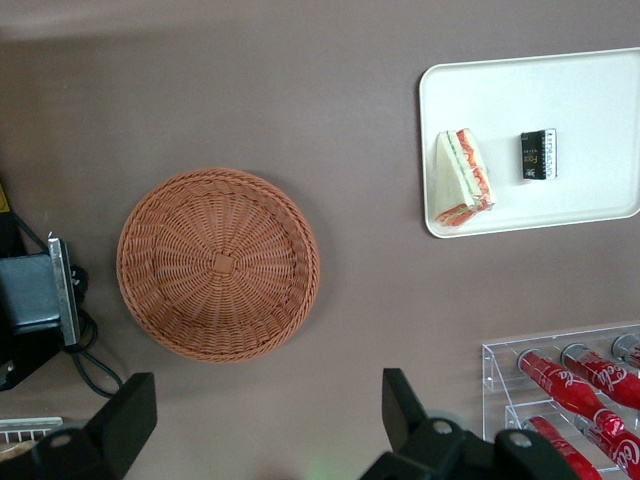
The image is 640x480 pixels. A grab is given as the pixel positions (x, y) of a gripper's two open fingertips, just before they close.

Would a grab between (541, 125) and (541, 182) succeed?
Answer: Yes

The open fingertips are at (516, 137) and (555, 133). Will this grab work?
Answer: Yes

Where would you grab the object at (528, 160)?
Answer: [[531, 183], [542, 126]]

